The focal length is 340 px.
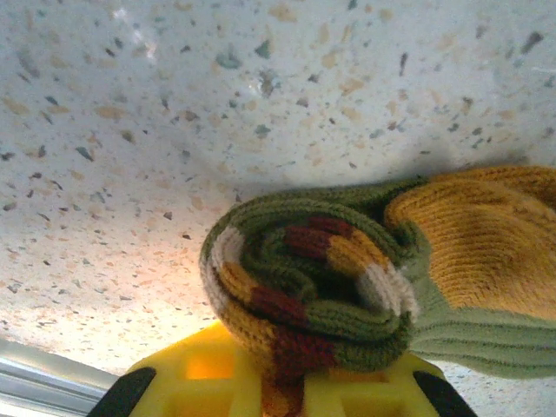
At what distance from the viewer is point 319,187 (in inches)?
3.04

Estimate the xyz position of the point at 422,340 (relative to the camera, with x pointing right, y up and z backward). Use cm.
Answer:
(4.5, -4.2, -10.6)

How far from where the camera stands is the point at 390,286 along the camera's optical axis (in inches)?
2.76

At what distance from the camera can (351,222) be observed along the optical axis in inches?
2.94

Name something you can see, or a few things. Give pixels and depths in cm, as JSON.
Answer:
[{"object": "tight roll", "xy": [304, 296], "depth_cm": 7.1}]

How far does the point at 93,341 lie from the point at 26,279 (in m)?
0.044

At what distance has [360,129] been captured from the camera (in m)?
0.067

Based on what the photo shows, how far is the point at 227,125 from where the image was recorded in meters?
0.066

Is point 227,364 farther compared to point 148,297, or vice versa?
point 148,297

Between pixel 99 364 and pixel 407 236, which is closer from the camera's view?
pixel 407 236

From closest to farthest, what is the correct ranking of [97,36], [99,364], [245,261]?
[97,36] → [245,261] → [99,364]

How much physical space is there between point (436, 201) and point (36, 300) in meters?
0.124

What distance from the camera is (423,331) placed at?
10.0 cm

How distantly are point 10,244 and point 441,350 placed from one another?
5.23 inches

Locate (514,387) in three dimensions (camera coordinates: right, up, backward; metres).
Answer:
(0.126, -0.096, -0.178)

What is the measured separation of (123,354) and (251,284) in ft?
0.346

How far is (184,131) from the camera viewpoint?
0.067m

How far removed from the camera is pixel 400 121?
0.215 feet
